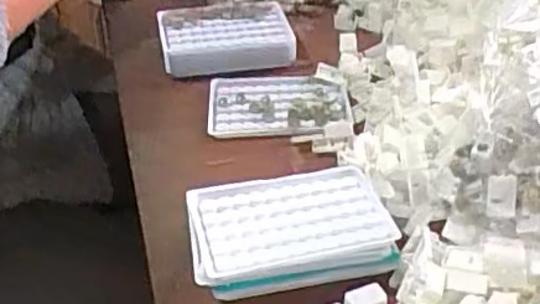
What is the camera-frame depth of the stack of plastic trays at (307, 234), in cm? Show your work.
Opposite edges: (190, 254), (395, 221)
Physical size across the line of sight ≈ 14.6 cm
Size in pixels = √((395 - 190)² + (254 - 221)²) = 208 px
Focal length ≈ 700 px
Depth = focal length · physical size / size in pixels = 700 · 14.6 / 208 = 49.1 cm
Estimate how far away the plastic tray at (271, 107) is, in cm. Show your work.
Opposite edges: (207, 108), (350, 104)
Physical size across the line of sight ≈ 13.3 cm
Size in pixels = √((350 - 207)² + (108 - 104)²) = 143 px
Depth = focal length · physical size / size in pixels = 700 · 13.3 / 143 = 65.1 cm
